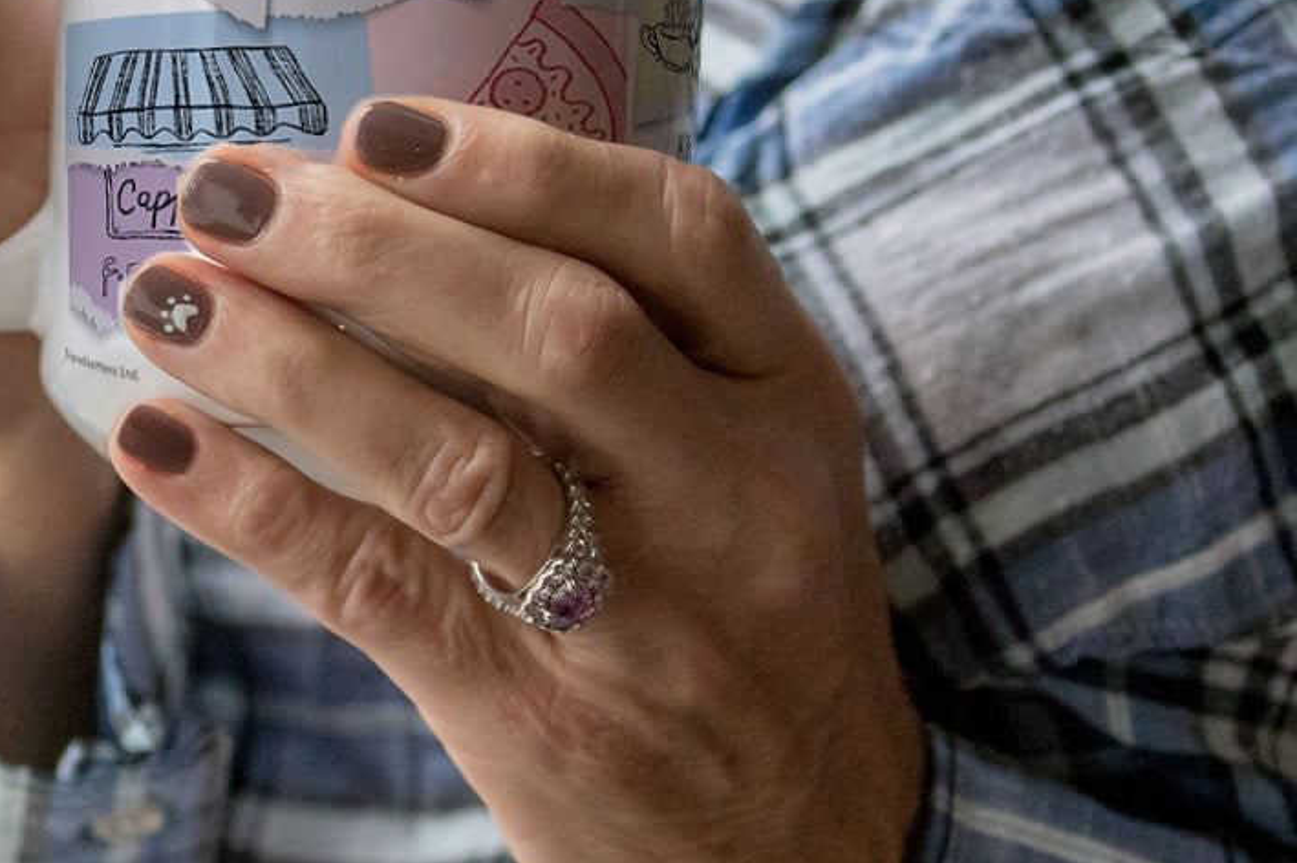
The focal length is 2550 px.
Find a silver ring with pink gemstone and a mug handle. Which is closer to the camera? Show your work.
Silver ring with pink gemstone: at (560, 573), depth ≈ 32.2 cm
Mug handle: at (26, 247), depth ≈ 36.2 cm
Depths: 32.2 < 36.2
Closer to the camera: silver ring with pink gemstone
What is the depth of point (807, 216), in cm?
42.6
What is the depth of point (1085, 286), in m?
0.41
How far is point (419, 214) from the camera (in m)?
0.31
